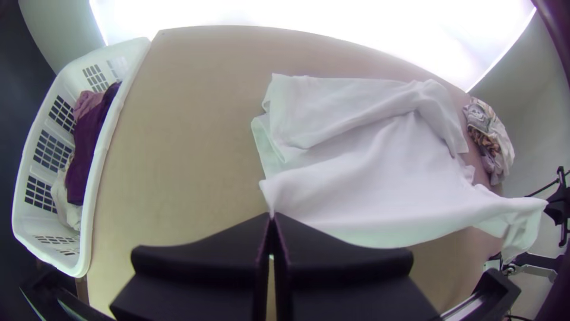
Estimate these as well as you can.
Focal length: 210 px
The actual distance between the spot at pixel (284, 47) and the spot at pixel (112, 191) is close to 0.45 m.
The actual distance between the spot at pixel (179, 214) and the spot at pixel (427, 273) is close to 0.44 m.
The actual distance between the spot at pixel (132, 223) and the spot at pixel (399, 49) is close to 0.92 m.
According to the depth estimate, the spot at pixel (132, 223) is 0.24 m from the camera.
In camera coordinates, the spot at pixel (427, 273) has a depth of 0.26 m.
